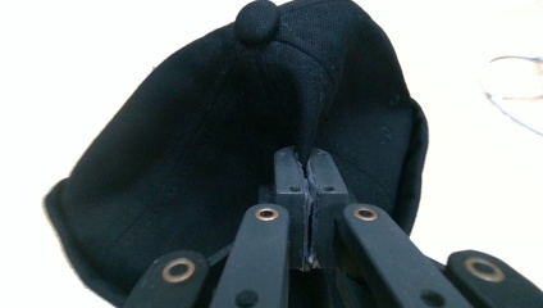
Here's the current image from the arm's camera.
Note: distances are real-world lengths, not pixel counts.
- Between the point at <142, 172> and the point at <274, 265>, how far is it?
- roughly 119 mm
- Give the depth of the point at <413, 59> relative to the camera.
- roughly 304 mm
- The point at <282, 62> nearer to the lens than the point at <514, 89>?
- yes
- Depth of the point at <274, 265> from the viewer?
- roughly 55 mm
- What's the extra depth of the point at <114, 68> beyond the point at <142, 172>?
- roughly 114 mm
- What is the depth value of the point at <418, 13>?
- roughly 369 mm
